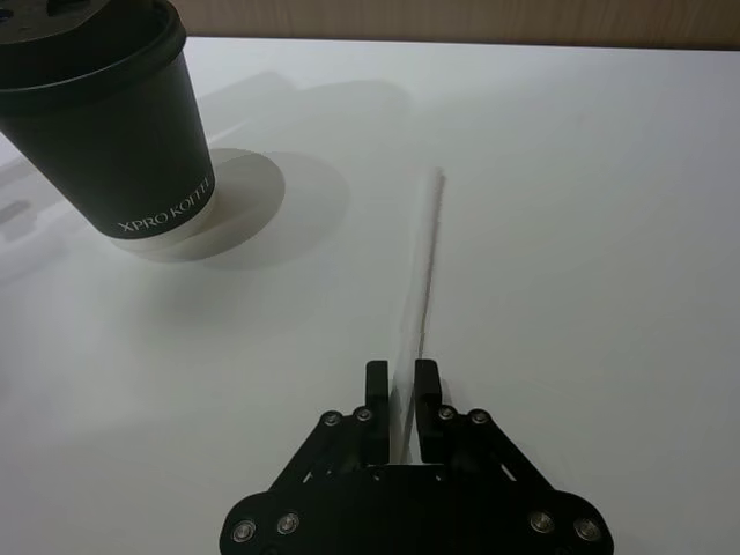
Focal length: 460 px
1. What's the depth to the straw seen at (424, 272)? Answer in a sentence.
The camera is 8.6 in from the straw seen at (424, 272).
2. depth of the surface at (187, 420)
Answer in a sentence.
It's about 7.0 in away.
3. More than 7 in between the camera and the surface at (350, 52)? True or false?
true
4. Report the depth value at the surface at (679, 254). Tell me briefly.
About 8.7 in.
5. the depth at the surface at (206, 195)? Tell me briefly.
8.9 in, roughly.
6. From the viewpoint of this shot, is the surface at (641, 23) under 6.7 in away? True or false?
false
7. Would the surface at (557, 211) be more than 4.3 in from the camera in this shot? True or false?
true
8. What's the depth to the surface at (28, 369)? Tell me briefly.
Around 7.6 in.
